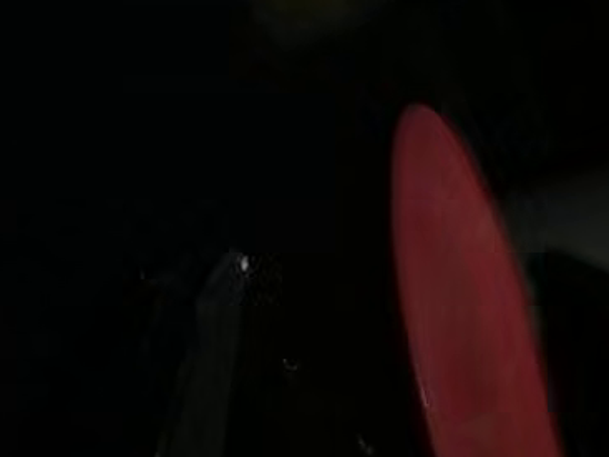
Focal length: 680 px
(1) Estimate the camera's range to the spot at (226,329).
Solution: 3.7 in, roughly.
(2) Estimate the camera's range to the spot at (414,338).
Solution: 9.8 in, roughly.
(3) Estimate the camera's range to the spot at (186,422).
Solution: 2.9 in, roughly.
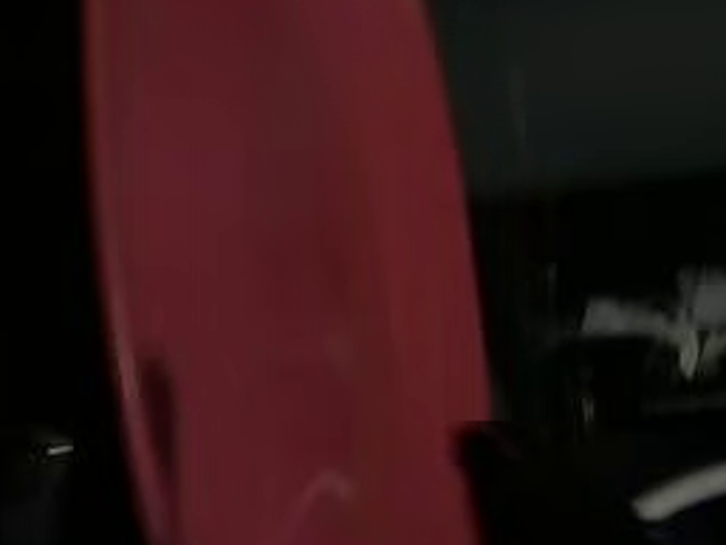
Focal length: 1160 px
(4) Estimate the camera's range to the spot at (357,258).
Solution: 10.6 in, roughly.
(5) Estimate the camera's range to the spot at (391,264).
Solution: 11.6 in, roughly.
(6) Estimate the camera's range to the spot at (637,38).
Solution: 14.9 in, roughly.
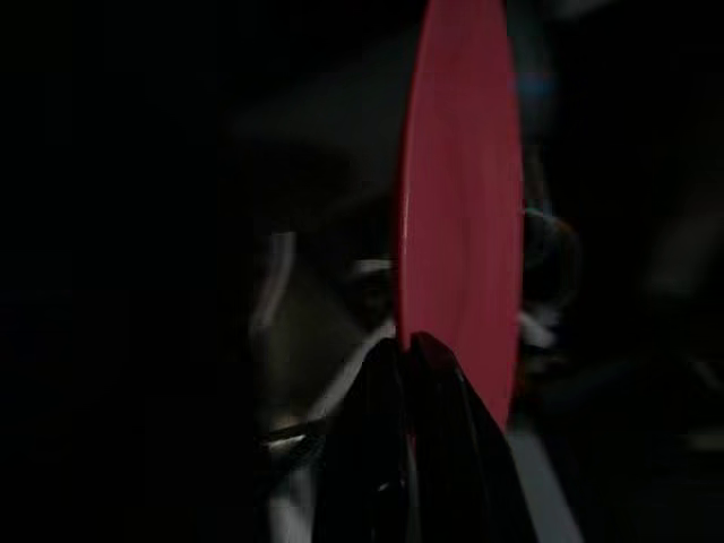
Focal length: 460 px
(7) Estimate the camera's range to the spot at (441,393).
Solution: 3.2 in, roughly.
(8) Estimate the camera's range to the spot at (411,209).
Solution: 3.9 in, roughly.
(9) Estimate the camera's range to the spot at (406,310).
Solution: 4.0 in, roughly.
